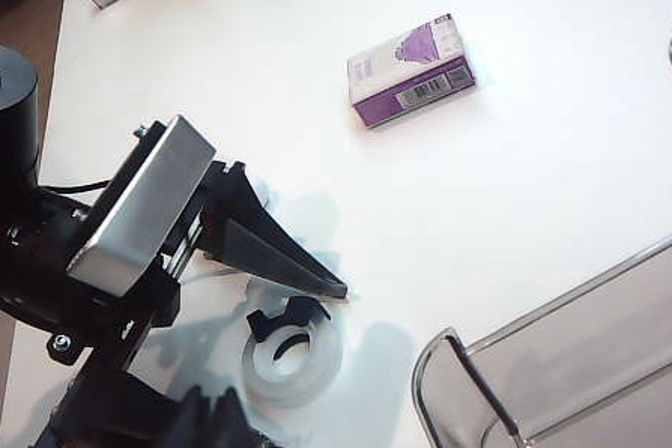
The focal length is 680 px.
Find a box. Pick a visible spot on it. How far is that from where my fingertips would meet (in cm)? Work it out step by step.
Where the fingertips would meet: pixel (215, 415), depth: about 9.6 cm
Box: pixel (418, 68), depth: about 40.7 cm
Ahead = object depth - fingertip depth = 40.7 - 9.6 = 31.1 cm
Right of the fingertips: about 9.2 cm
Down from the fingertips: about -8.6 cm
Total distance = sqrt(ahead^2 + right^2 + down^2) = sqrt(31.1^2 + 9.2^2 + (-8.6)^2) = 33.6 cm
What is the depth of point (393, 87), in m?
0.414
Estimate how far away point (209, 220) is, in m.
0.336
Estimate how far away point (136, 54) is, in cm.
77.4
